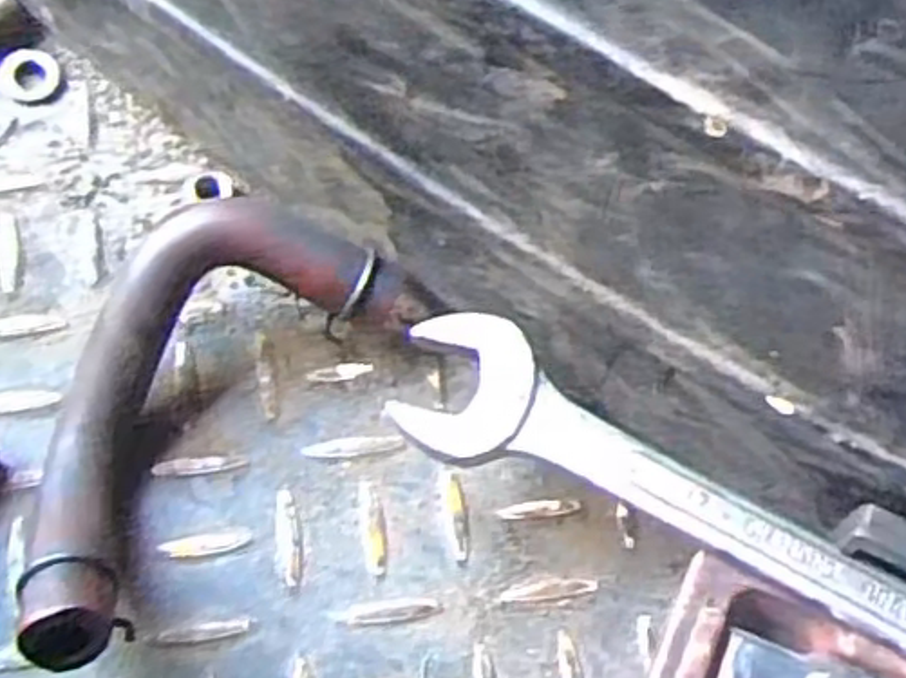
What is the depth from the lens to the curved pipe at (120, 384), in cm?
24.7
